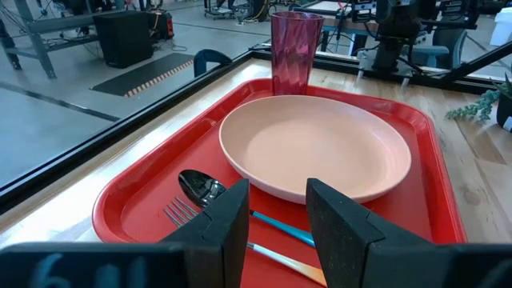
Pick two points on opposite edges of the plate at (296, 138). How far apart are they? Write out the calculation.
Physical span ≈ 23.6 cm
Edges: (222, 149), (408, 149)
Span in pixels = 408 − 222 = 186 px
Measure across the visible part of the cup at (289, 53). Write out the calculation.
Physical span ≈ 7.3 cm
Edges: (272, 53), (314, 53)
Span in pixels = 314 − 272 = 42 px
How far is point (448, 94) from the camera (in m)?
0.591
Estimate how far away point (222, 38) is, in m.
4.424
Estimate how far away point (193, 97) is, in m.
0.522
